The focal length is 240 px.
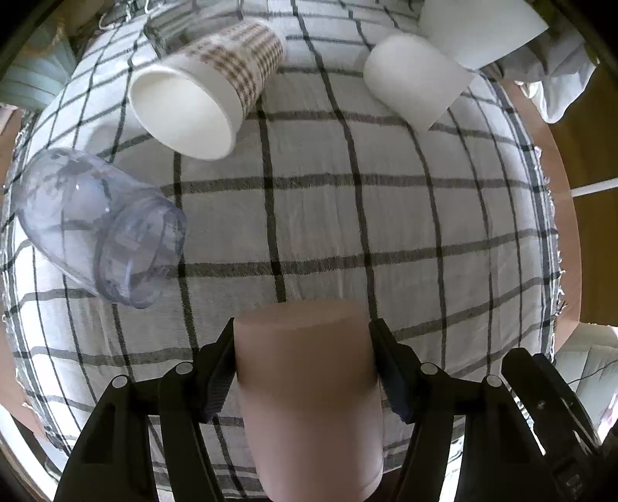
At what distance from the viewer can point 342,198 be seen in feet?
0.475

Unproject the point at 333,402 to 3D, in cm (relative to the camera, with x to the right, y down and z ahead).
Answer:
(1.0, 5.1, 7.5)

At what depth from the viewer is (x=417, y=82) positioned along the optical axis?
0.343 feet

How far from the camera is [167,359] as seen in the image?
128 millimetres

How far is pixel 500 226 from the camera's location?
163mm

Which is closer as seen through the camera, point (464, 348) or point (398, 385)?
point (398, 385)

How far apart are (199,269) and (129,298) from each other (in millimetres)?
53

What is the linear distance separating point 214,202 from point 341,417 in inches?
5.19

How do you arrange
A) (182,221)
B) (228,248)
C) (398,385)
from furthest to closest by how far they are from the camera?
(228,248), (182,221), (398,385)

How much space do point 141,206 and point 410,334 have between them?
0.575ft

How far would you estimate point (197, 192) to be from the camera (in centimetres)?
13.4

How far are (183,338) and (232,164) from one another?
115 millimetres

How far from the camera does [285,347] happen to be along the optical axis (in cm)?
7.8

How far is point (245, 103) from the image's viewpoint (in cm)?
10.0

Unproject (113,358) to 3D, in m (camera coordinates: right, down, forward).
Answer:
(-0.143, 0.071, 0.122)

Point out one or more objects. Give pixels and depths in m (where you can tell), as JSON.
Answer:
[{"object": "cloth", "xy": [347, 216], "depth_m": 0.145}, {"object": "pink cup", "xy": [309, 401], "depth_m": 0.074}, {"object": "houndstooth paper cup", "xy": [204, 88], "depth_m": 0.073}, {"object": "tipped jar", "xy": [96, 228]}]

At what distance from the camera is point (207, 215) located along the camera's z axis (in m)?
0.134

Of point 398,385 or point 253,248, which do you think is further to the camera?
point 253,248
